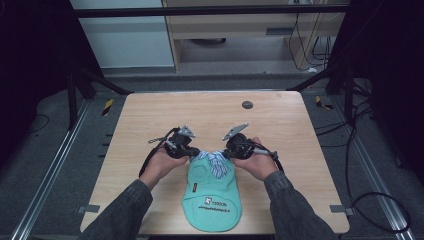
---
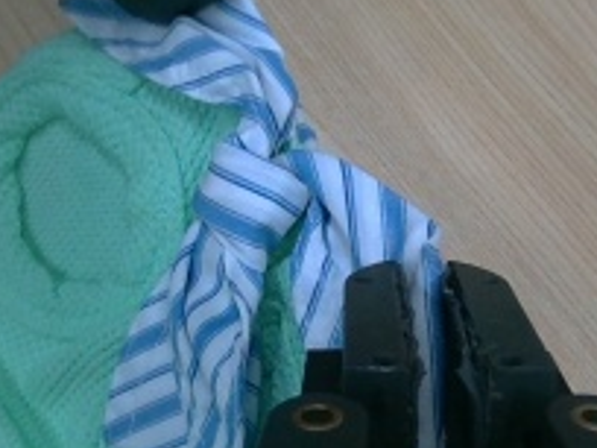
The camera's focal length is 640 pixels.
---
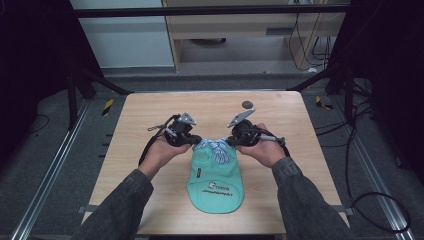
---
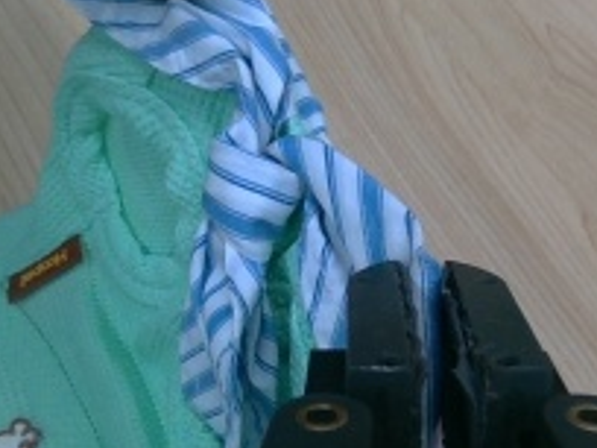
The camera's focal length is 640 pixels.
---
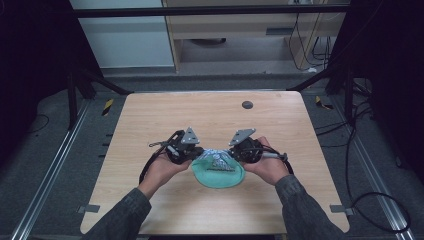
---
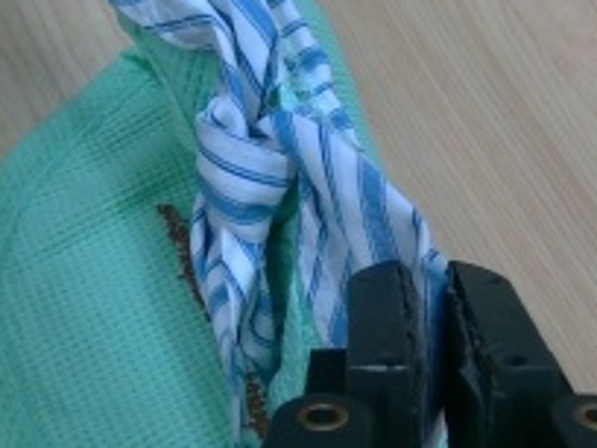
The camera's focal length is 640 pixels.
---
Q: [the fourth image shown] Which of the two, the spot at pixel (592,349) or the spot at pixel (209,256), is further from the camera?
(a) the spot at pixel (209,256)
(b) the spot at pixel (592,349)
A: b
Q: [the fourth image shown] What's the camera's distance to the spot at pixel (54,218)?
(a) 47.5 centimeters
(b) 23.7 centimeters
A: b
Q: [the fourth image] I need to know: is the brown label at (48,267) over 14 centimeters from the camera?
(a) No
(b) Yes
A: b
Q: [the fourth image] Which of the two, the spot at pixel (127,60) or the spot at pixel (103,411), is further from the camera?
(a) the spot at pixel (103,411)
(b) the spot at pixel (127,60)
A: a
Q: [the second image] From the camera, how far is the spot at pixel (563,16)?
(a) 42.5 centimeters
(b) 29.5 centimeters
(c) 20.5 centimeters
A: c
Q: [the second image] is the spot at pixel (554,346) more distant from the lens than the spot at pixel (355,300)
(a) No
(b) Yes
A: b
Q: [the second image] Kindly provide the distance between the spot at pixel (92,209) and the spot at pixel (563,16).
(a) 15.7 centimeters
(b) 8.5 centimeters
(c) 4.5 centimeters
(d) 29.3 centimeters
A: a
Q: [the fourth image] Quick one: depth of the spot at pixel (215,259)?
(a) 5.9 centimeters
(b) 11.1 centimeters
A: b
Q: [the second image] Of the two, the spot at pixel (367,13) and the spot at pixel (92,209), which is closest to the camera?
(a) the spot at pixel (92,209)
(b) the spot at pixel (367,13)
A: a
